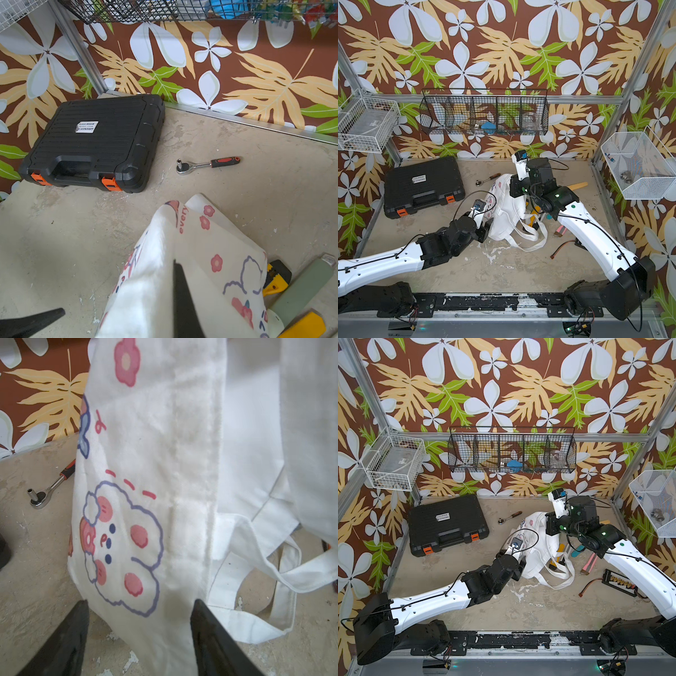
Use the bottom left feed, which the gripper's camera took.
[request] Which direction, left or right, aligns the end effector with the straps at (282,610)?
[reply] Right.
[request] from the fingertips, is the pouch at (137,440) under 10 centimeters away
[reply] Yes.
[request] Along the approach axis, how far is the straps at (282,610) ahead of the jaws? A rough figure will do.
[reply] 11 centimeters.
